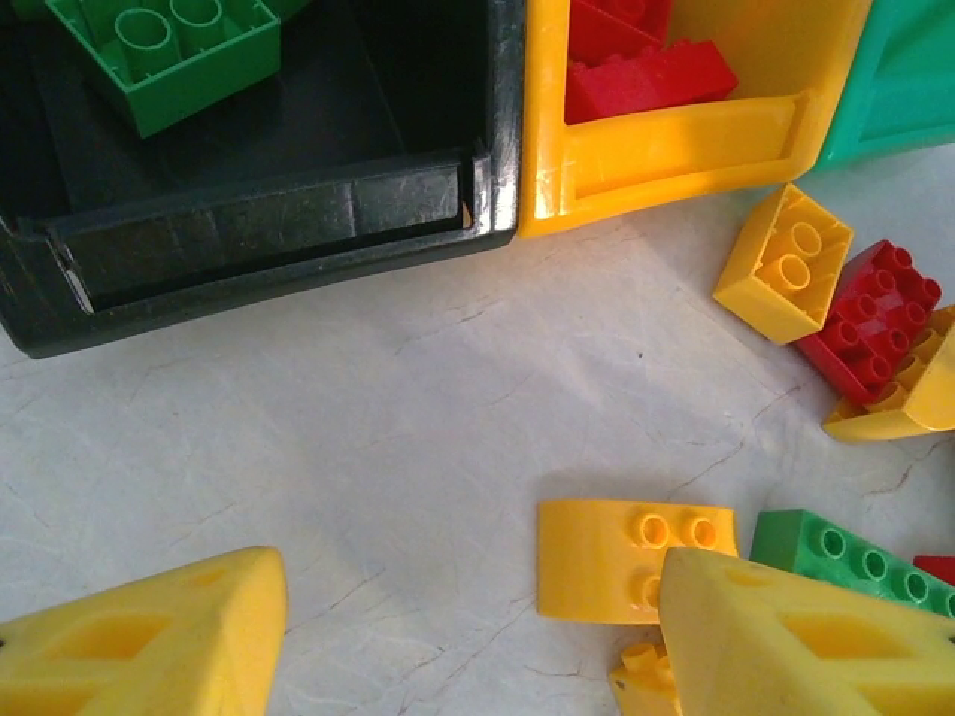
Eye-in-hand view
If the image were cropped to keep only x < width / 2, would the yellow brick near x=781, y=275 be cut out? Answer: yes
Suppose the image is rotated so its right edge becomes the top edge. Would the yellow brick near x=781, y=275 be below or above the green brick near x=164, y=58? Answer: above
A gripper heading camera-left to come level with the green brick near x=164, y=58 halts here. Which error is this, overshot or stopped short? Answer: stopped short
